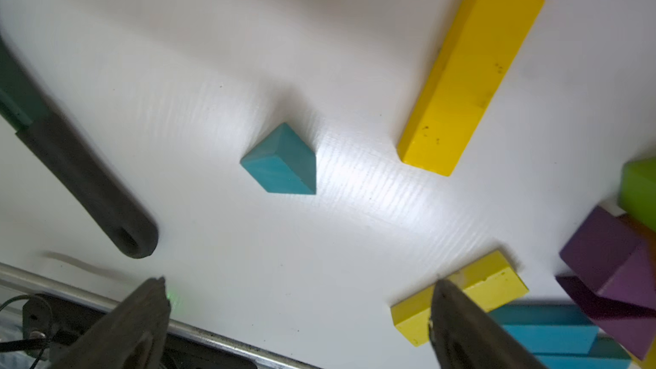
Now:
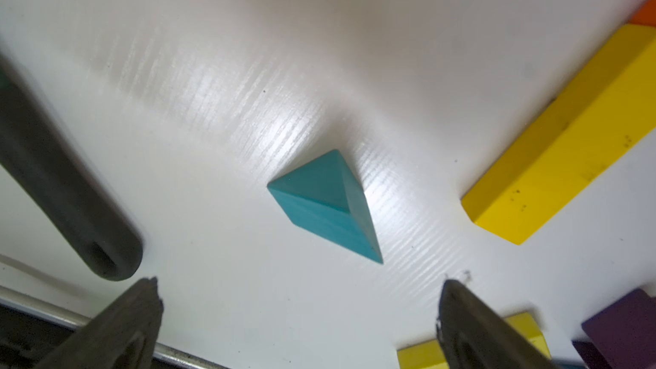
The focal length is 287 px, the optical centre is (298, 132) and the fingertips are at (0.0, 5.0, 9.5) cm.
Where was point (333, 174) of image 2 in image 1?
[285, 144]
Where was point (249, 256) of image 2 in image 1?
[239, 227]
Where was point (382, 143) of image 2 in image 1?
[318, 111]
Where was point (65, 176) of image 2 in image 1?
[94, 175]
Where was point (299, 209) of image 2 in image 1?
[267, 178]
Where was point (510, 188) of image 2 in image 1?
[419, 125]
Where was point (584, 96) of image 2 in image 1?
[453, 40]
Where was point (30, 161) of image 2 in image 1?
[69, 165]
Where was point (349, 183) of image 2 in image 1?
[300, 149]
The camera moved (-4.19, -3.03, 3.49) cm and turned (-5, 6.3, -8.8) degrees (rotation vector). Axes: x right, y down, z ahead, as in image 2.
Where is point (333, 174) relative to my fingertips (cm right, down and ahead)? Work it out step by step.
Match in image 1: (285, 144)
Lens distortion: small
With the camera's turn undone = (285, 144) rotated by (5, -6.3, 8.8) degrees = (253, 114)
Disparity in x = 253 − 333 = -80 px
Pixels from centre = 253 − 298 = -45 px
Depth = (focal length × move right − pixels from centre × move ahead) / disparity = (287 × (-4.19) − (-45) × 3.49) / (-80) = (-1202.53 − (-157.05)) / (-80) = -1045.48 / (-80) = 13.1 cm
Right of the camera = (x − centre x) × depth / focal length = (333 − 298) × 13.1 / 287 = 1.6 cm
Down from the camera = (y − centre y) × depth / focal length = (174 − 132) × 13.1 / 287 = 1.9 cm
From the fingertips = (right, down, depth) − fingertips = (1.6, 1.9, 13.1) − (0.0, 5.0, 9.5) = (1.6, -3.1, 3.6) cm
Would closing now pinch that exact spot? no
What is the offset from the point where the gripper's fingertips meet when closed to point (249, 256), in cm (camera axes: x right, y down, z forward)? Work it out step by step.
Match in image 1: (239, 227)
Lens distortion: small
With the camera's turn undone = (239, 227) rotated by (5, -6.3, 8.8) degrees = (195, 190)
Disparity in y = 190 − 256 = -66 px
Pixels from centre = 190 − 132 = 58 px
Depth = (focal length × move down − pixels from centre × move ahead) / disparity = (287 × (-3.03) − 58 × 3.49) / (-66) = (-869.61 − 202.42) / (-66) = -1072.03 / (-66) = 16.2 cm
Right of the camera ≈ -2.8 cm
Down from the camera ≈ 6.6 cm
From the fingertips = (right, down, depth) − fingertips = (-2.8, 6.6, 16.2) − (0.0, 5.0, 9.5) = (-2.8, 1.6, 6.7) cm
Would closing now pinch that exact spot? no
